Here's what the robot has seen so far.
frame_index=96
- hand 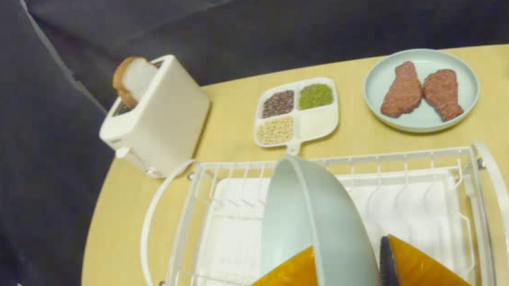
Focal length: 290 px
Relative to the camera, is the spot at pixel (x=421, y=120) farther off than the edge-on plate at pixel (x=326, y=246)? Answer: Yes.
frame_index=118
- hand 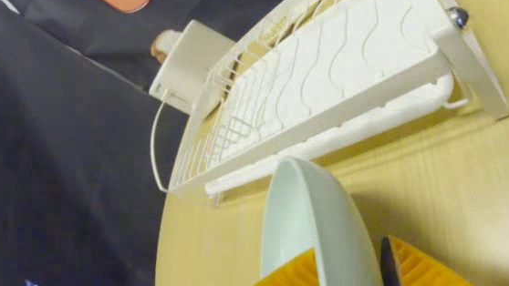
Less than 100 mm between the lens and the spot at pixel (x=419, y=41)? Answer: No.
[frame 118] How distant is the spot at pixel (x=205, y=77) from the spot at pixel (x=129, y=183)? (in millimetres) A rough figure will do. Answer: 670 mm
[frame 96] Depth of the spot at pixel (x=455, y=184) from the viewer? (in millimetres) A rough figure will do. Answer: The depth is 328 mm.
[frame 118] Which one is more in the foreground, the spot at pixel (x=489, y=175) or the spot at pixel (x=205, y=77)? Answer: It's the spot at pixel (x=489, y=175).
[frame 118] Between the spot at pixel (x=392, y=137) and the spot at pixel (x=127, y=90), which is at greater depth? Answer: The spot at pixel (x=127, y=90) is further away.
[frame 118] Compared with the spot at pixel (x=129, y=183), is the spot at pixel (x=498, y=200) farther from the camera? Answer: No.
